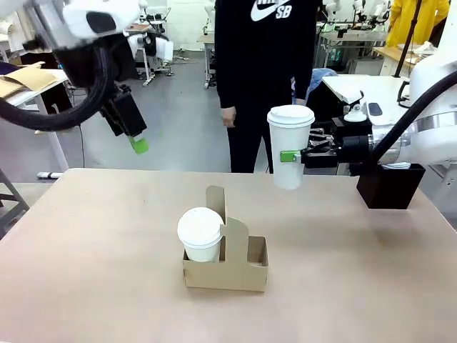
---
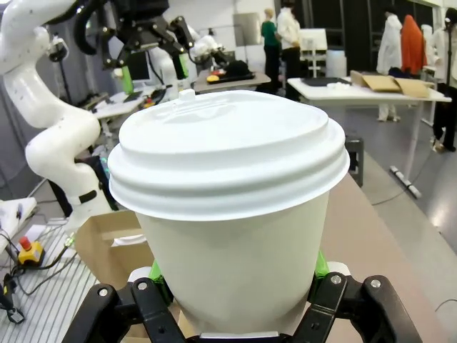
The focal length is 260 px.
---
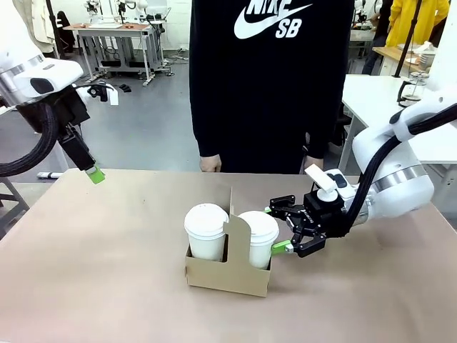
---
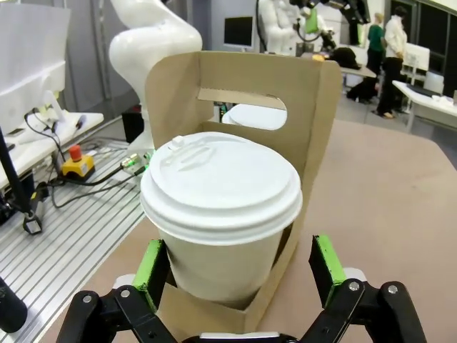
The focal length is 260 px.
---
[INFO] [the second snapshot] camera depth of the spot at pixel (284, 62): 3.91 meters
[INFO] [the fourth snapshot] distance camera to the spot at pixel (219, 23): 5.17 meters
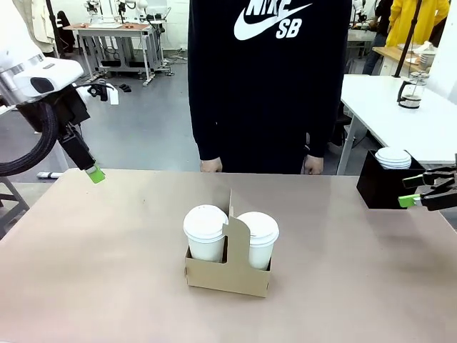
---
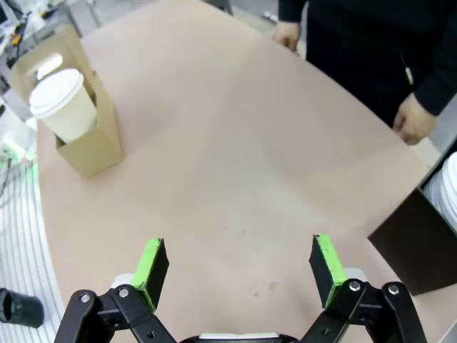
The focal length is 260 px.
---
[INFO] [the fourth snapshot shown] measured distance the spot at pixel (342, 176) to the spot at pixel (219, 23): 5.85 meters
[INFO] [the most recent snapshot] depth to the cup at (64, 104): 0.29 meters
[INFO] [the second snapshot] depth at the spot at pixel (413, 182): 1.95 meters
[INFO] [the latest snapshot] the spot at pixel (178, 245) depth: 0.34 meters
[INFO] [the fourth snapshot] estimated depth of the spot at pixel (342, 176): 0.45 meters
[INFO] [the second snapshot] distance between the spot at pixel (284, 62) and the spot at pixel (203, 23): 2.64 meters
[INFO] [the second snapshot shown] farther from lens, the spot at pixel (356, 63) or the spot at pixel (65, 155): the spot at pixel (356, 63)
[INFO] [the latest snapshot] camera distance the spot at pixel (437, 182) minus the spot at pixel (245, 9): -2.17 meters
